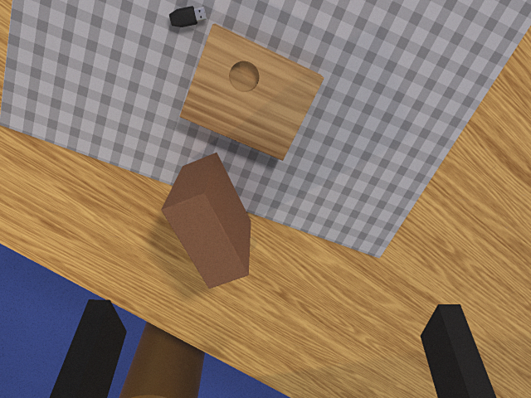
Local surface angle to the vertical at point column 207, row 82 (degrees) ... 90
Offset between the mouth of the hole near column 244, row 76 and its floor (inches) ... 0.2
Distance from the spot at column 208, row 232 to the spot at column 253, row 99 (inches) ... 3.9
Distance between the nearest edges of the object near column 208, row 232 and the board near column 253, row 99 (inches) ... 0.8
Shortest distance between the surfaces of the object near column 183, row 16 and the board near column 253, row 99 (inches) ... 0.2
